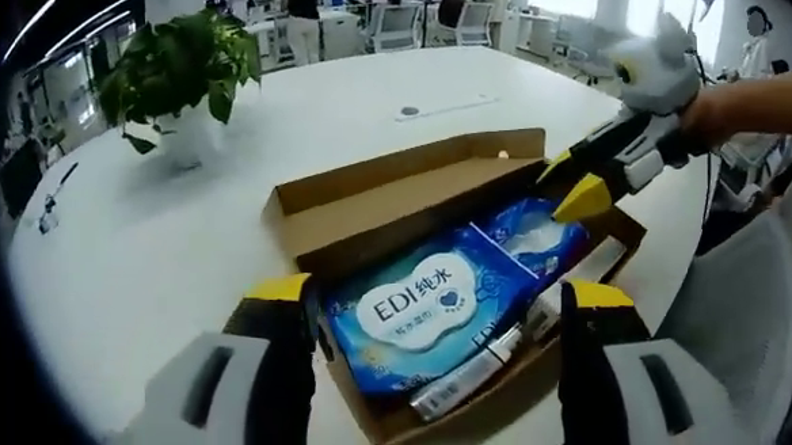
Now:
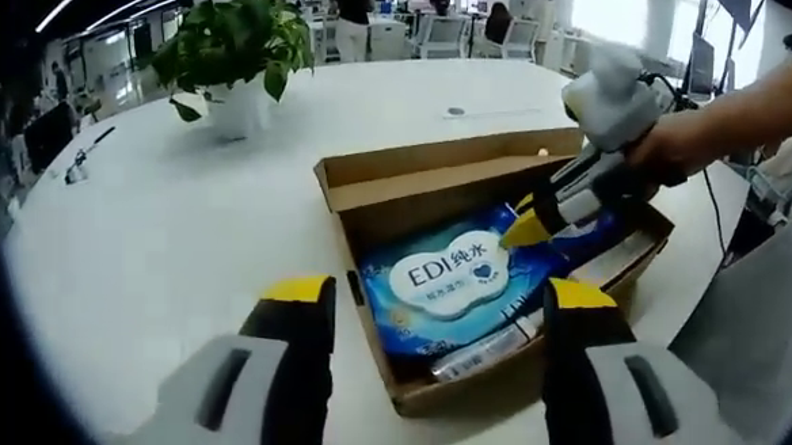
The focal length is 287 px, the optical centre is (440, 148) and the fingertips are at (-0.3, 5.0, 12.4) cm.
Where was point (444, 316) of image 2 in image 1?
[415, 349]
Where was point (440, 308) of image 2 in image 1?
[410, 342]
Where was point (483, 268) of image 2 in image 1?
[450, 296]
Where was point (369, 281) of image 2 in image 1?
[337, 319]
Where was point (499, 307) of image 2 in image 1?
[469, 334]
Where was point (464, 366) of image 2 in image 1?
[442, 396]
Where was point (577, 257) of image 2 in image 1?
[545, 273]
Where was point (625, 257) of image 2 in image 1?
[599, 266]
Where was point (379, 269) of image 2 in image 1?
[345, 305]
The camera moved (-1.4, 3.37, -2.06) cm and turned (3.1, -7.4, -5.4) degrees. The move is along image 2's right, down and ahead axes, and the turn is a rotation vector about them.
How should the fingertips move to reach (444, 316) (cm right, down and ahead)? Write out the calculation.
Match in image 1: (415, 349)
Lens distortion: too large to triangulate
Depth: about 19.5 cm
Right of the camera: about 0.3 cm
Down from the camera: about 13.0 cm
Offset = (right, down, depth) - fingertips = (0.3, 13.0, 19.5) - (-0.3, 5.0, 12.4) = (0.6, 8.0, 7.1) cm
Would closing now pinch that exact spot? no
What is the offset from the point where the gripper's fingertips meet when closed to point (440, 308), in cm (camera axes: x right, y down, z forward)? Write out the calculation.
Match in image 1: (410, 342)
Lens distortion: too large to triangulate
Depth: about 20.0 cm
Right of the camera: about -0.1 cm
Down from the camera: about 12.5 cm
Offset = (right, down, depth) - fingertips = (-0.1, 12.5, 20.0) - (-0.3, 5.0, 12.4) = (0.2, 7.5, 7.6) cm
Would closing now pinch that exact spot? no
